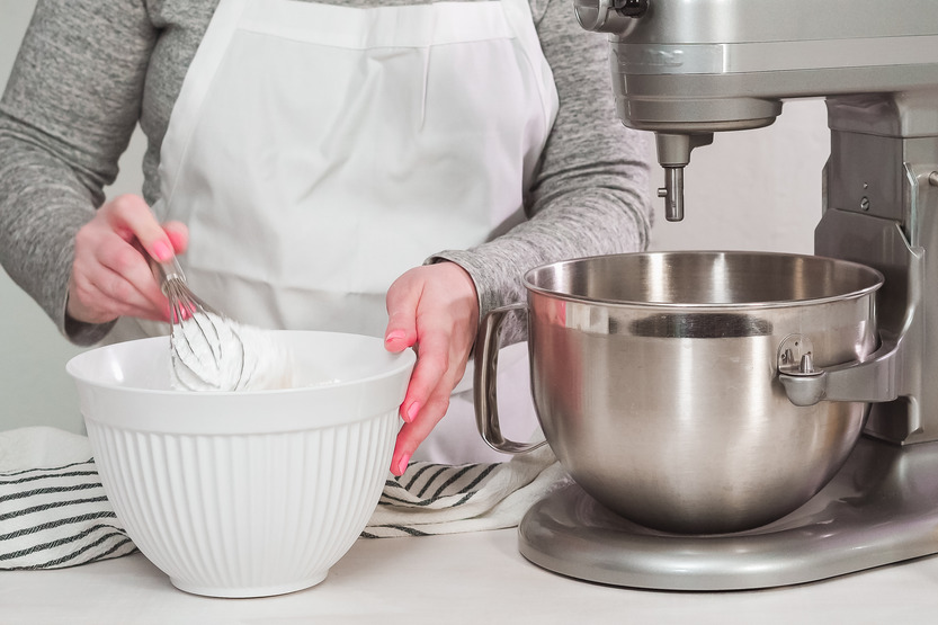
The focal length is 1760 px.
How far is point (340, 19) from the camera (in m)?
1.657
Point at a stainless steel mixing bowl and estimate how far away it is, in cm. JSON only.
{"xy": [689, 380], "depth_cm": 114.1}
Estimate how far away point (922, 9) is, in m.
1.207
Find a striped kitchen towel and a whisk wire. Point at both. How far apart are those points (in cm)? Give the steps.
Striped kitchen towel: pixel (464, 494), depth ≈ 130.6 cm
Whisk wire: pixel (199, 336), depth ≈ 120.4 cm
Difference in the image plane ≈ 21.2 cm
Depth difference = 130.6 − 120.4 = 10.2 cm
Straight-line distance = √(difference in the image plane² + depth difference²) = √(21.2² + 10.2²) = 23.5 cm
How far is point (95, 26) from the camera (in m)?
1.641
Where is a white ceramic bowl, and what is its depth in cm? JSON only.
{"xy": [246, 461], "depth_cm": 111.2}
